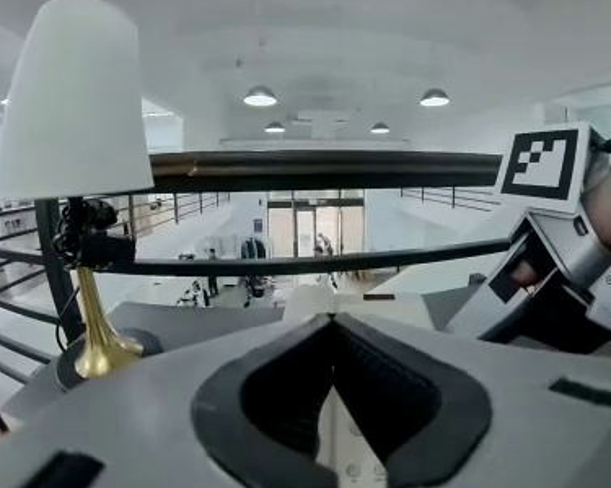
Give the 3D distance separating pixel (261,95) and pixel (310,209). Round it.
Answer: 18 ft
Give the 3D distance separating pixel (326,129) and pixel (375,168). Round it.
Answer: 22 ft
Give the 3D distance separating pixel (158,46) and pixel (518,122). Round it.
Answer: 22 ft
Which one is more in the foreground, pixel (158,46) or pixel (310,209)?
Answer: pixel (158,46)
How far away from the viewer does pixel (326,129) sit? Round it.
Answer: 21 ft
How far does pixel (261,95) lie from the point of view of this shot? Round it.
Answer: 11 ft
